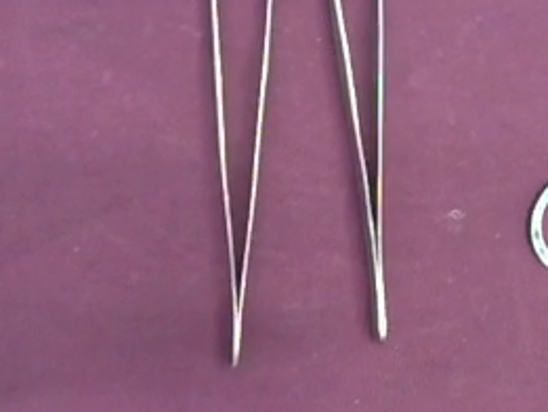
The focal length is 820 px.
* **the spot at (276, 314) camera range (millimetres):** 225
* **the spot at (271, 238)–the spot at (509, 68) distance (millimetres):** 80
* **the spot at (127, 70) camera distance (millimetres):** 214
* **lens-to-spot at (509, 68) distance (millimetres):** 226
